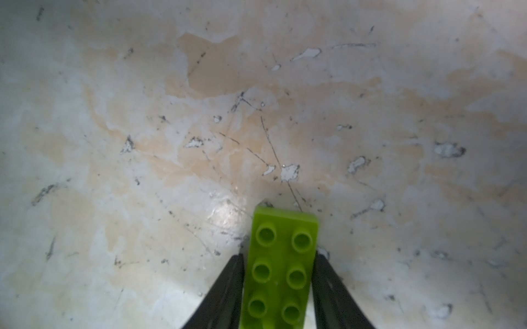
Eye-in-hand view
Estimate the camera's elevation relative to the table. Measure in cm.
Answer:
The camera is at 9.0 cm.
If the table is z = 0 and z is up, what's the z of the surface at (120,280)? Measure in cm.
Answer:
It's 0.0 cm up.
